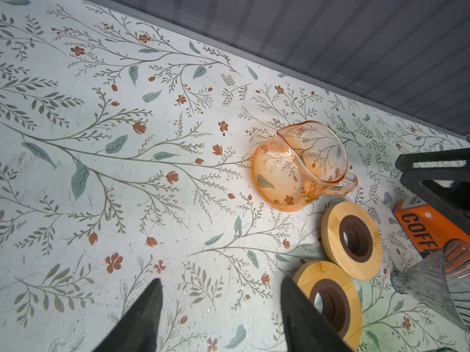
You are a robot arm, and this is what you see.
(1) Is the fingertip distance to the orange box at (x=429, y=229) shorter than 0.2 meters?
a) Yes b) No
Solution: b) No
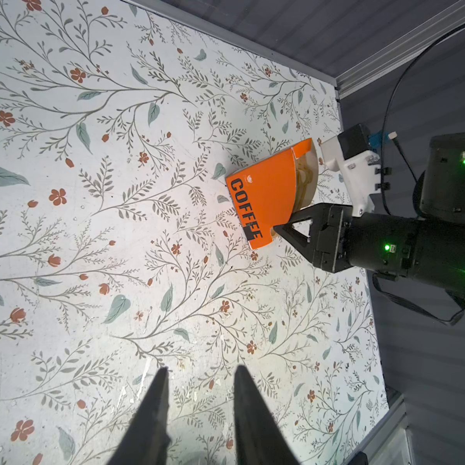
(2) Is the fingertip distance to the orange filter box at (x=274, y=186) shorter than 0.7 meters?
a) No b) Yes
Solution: b) Yes
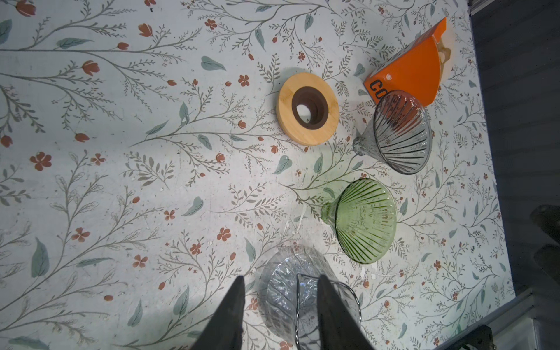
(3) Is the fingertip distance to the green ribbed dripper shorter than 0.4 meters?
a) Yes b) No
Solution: a) Yes
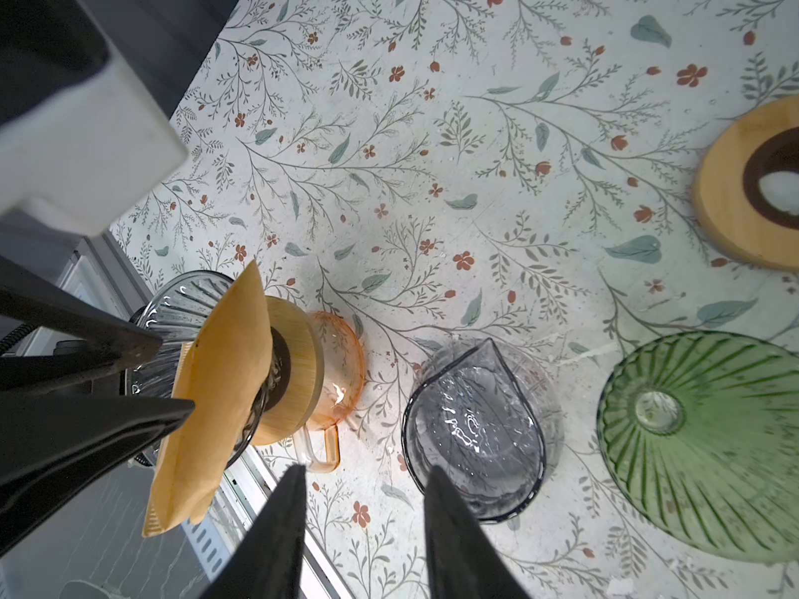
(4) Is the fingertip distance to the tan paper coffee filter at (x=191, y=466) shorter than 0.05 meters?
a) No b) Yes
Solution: a) No
